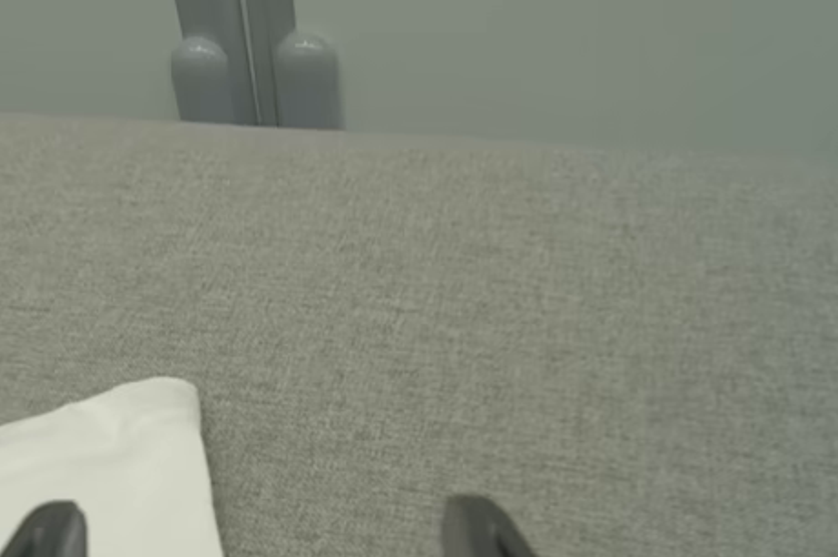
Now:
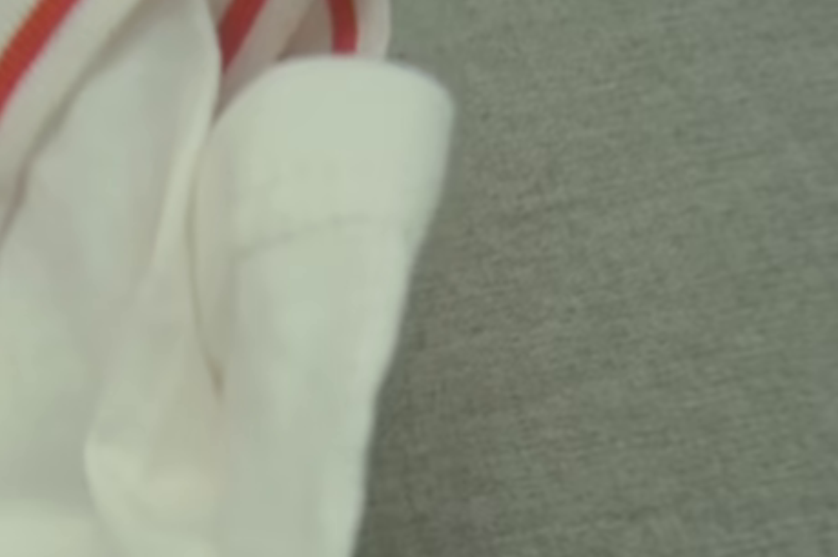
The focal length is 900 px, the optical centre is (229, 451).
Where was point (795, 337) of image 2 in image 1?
out of view
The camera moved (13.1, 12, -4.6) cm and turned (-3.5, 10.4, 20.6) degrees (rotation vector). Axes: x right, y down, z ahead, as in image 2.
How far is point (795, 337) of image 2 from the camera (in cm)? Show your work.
Same point in image 1: out of view, so can't triangulate
Estimated depth ≈ 12.0 cm
